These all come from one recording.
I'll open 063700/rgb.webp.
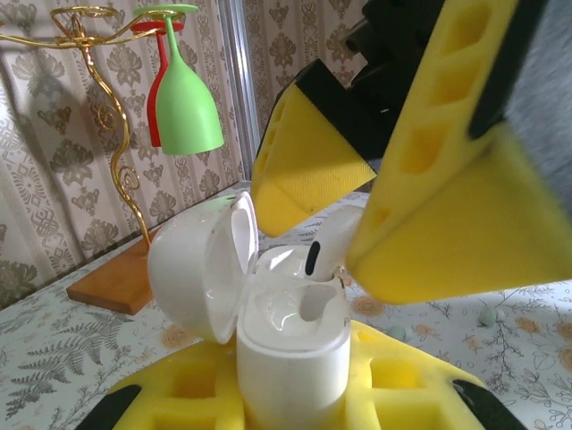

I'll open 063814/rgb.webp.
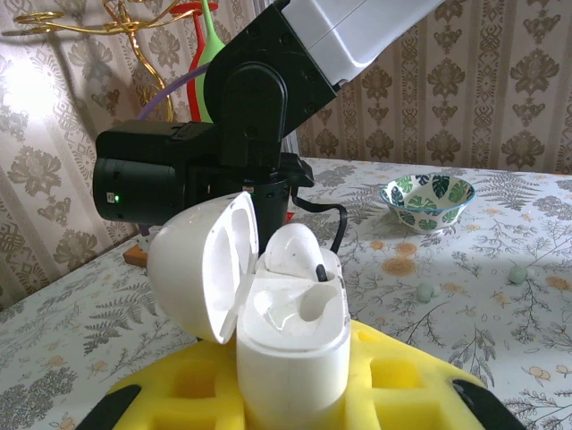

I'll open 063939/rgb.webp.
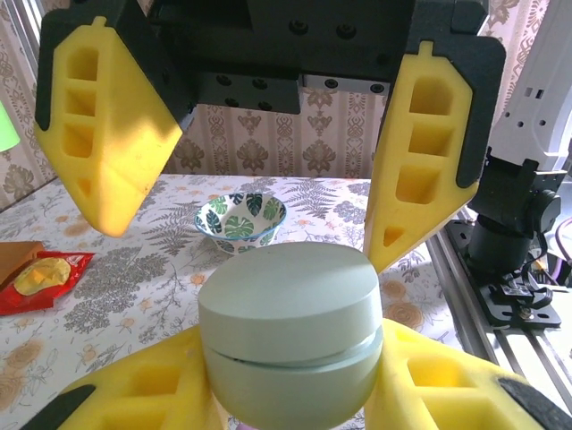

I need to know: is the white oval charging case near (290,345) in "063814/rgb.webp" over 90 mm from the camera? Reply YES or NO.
NO

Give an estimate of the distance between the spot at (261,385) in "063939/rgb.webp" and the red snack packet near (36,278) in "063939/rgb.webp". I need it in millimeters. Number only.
472

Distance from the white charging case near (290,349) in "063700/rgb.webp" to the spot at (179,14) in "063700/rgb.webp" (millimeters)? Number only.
448

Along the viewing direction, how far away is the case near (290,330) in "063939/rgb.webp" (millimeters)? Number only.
58

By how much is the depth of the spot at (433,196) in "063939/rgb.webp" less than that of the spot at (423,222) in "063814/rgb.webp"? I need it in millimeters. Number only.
359

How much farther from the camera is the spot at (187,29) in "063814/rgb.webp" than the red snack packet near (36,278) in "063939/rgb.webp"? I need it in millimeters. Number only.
256

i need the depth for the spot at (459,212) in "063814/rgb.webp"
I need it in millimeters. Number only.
443

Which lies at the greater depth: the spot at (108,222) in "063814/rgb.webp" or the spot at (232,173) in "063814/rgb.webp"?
spot at (108,222) in "063814/rgb.webp"

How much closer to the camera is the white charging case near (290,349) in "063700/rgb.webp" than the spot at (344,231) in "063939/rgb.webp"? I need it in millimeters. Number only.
469

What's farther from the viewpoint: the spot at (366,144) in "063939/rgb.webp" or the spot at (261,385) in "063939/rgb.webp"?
spot at (366,144) in "063939/rgb.webp"

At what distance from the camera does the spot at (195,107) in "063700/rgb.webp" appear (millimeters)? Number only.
433

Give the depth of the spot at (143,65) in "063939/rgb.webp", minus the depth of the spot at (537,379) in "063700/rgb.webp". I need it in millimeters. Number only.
-179

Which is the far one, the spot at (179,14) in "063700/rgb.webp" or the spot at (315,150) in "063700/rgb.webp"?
spot at (179,14) in "063700/rgb.webp"

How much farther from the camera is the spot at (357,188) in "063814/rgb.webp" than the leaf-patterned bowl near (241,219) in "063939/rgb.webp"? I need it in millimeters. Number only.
140

